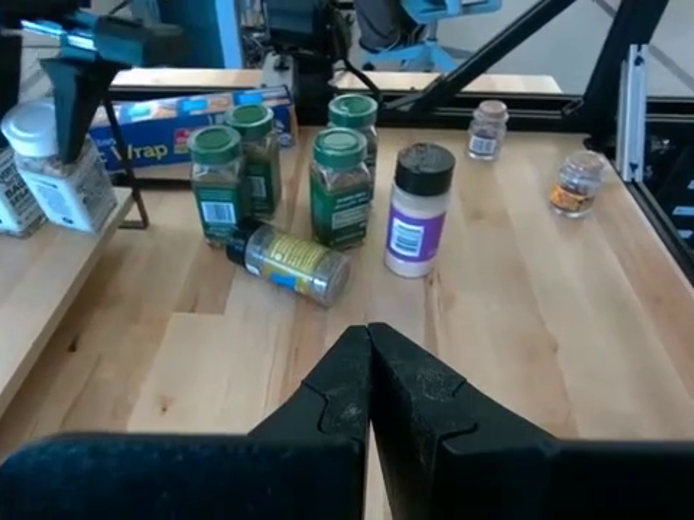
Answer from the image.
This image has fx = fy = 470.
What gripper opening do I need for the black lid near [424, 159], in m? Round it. 0.04 m
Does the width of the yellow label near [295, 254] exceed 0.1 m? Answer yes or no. no
